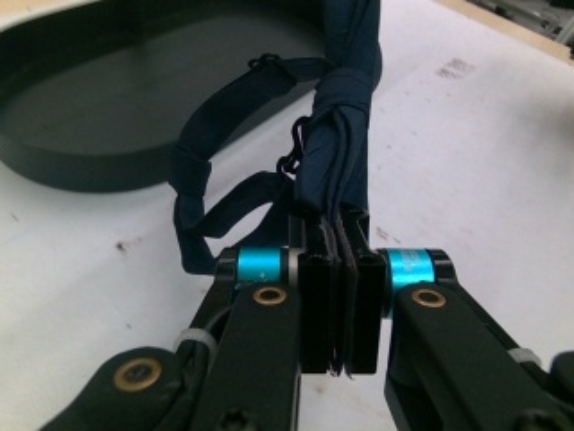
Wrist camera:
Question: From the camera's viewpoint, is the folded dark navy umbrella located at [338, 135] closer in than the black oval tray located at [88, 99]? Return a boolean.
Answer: True

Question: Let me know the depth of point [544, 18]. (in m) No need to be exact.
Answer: 2.09 m

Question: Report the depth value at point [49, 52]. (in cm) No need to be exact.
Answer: 28 cm

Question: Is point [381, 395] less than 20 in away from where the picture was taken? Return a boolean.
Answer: True

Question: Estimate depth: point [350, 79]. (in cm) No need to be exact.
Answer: 12 cm

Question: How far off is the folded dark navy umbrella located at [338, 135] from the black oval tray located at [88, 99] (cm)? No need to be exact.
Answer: 22 cm

